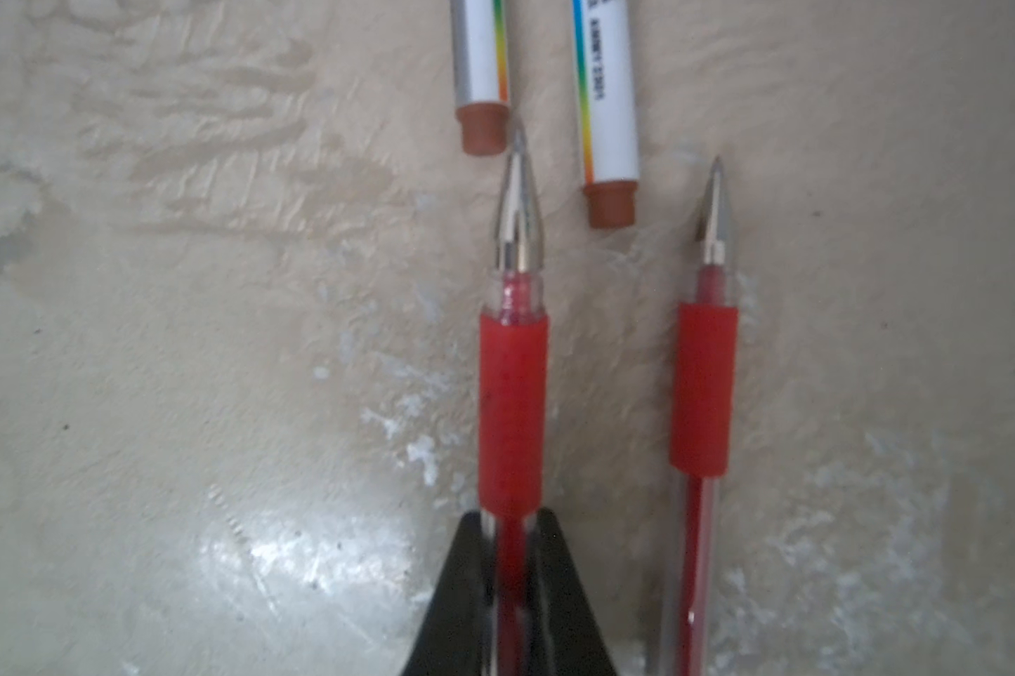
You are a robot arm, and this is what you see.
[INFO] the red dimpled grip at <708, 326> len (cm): 3.0
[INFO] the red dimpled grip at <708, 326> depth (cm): 8.6
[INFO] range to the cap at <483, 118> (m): 0.090
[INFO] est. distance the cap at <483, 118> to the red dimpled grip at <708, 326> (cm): 5.5
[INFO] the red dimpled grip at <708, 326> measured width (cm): 1.0
